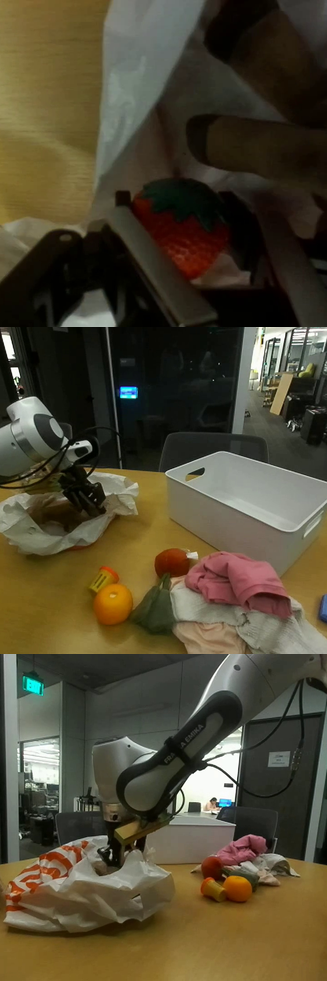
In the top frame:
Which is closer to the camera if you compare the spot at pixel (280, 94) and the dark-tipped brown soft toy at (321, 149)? the dark-tipped brown soft toy at (321, 149)
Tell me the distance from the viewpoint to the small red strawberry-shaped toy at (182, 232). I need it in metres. approx. 0.139 metres
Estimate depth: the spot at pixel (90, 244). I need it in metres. approx. 0.117 metres
